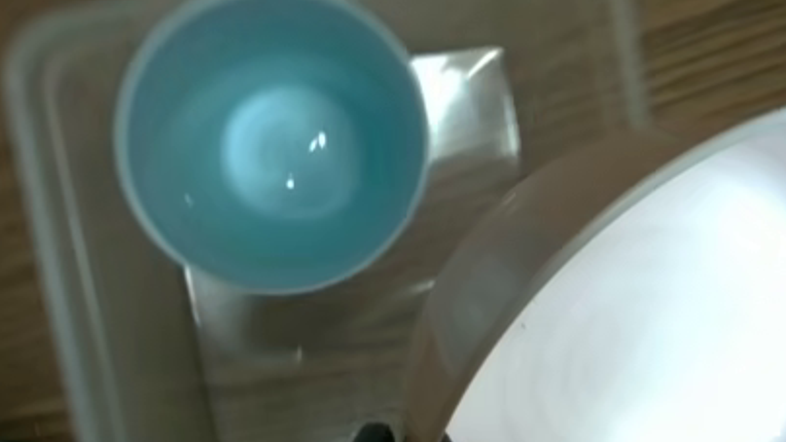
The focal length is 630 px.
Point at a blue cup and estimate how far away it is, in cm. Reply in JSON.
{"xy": [271, 131], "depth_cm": 16.9}
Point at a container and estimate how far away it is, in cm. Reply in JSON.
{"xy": [226, 382], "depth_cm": 28.9}
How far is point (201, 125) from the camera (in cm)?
16.3
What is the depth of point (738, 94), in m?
0.303
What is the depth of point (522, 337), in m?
0.116
